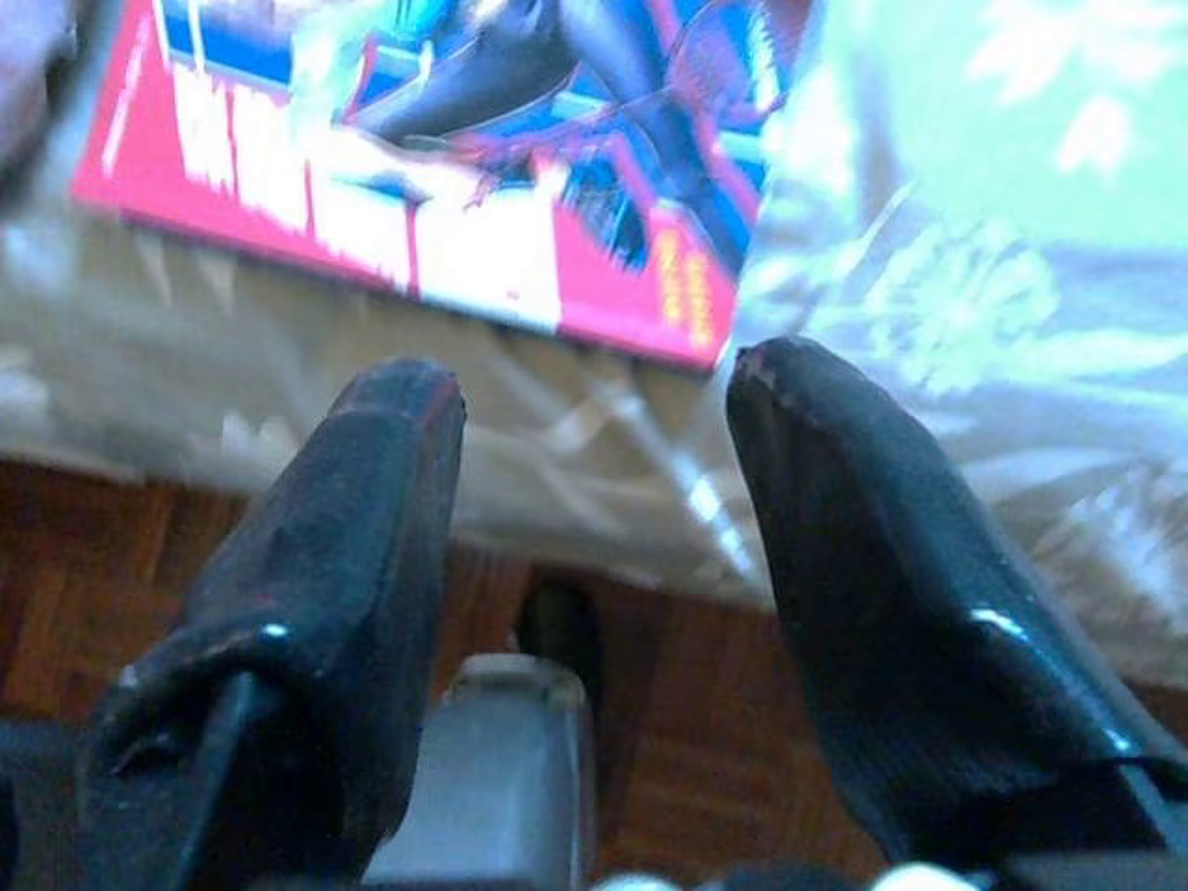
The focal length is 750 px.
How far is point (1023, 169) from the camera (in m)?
0.241
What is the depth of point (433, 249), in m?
0.221
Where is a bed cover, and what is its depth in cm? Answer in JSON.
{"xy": [975, 221], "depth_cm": 24.1}
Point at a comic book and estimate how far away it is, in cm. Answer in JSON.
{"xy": [542, 166], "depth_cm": 22.1}
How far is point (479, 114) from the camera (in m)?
0.221
